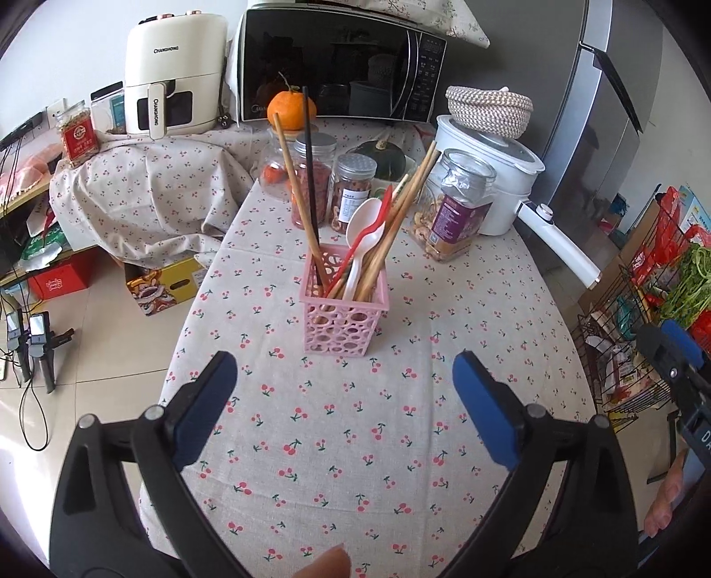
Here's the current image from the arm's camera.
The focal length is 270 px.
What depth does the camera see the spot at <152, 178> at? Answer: Approx. 17.1in.
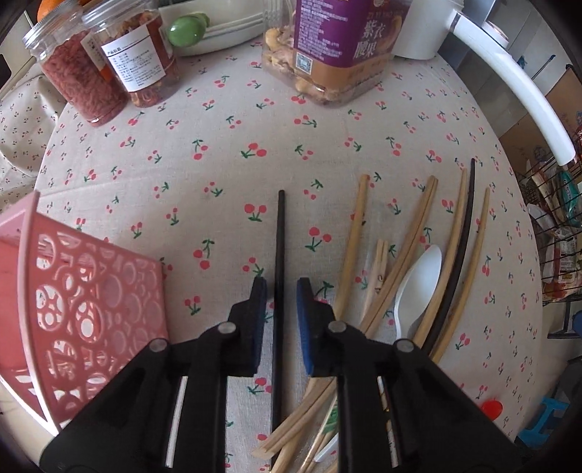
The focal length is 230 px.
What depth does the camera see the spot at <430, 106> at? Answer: Approx. 6.7in.
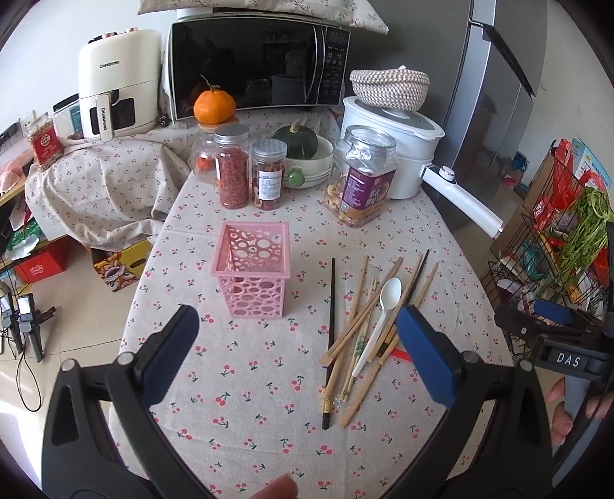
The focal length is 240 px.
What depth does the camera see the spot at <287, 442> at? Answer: Approx. 7.1in.
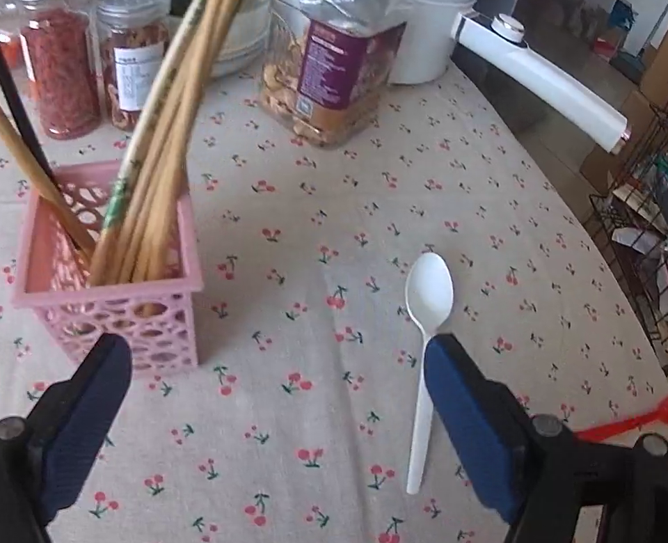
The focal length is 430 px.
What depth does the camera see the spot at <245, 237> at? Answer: Approx. 11.4in.
